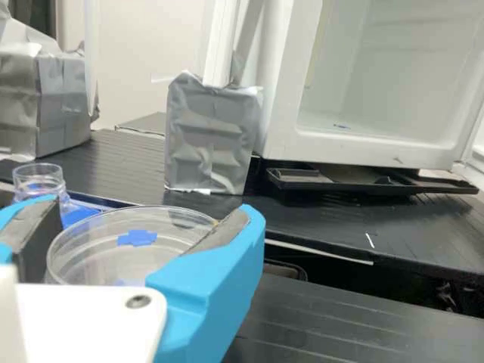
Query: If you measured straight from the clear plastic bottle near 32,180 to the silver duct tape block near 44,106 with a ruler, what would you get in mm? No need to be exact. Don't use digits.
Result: One hundred fifty-five millimetres
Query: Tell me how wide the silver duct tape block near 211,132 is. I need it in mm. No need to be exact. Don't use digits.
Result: Ninety-two millimetres
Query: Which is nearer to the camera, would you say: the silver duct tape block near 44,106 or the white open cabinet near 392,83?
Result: The silver duct tape block
